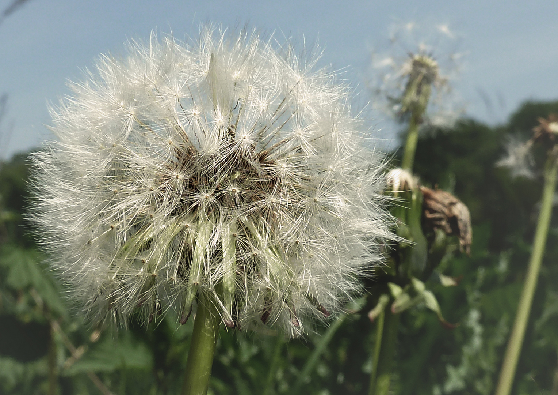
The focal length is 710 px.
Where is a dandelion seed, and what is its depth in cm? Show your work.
Pixel: (211, 185)
Edge pixels: (35, 171), (381, 202)
Size in the image = √((381 - 35)² + (202 - 171)²) = 347 px
Real size ≈ 4.7 cm
Distance from the camera = focal length × real size / size in the image = 710 × 4.7 / 347 = 9.6 cm
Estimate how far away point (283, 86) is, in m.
0.099
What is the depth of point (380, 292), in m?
0.108
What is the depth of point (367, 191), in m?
0.098
